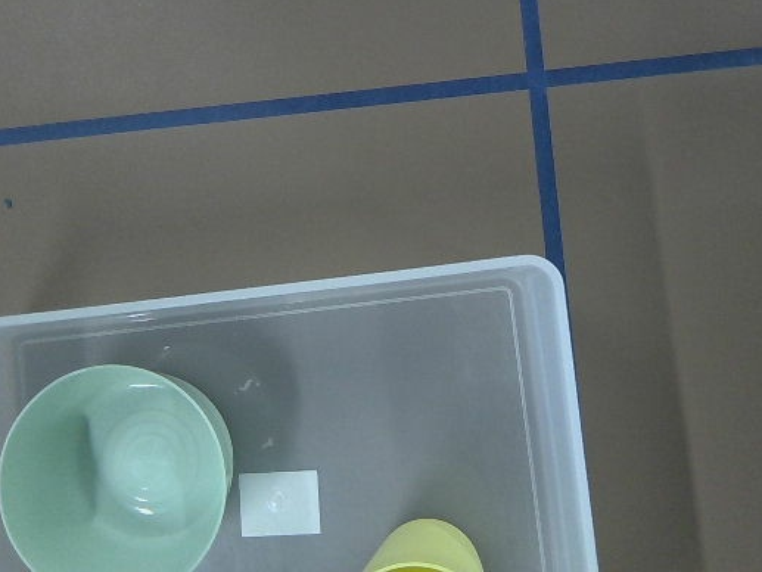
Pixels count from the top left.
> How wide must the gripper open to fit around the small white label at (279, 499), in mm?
Something like 44mm.
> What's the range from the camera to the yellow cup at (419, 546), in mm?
I'd estimate 327mm.
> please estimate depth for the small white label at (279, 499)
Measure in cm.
The camera is 38.1cm from the small white label at (279, 499).
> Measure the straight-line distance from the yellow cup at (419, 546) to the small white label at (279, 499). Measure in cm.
Somewhere around 9.5cm.
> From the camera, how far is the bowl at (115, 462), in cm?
38.6cm, roughly.
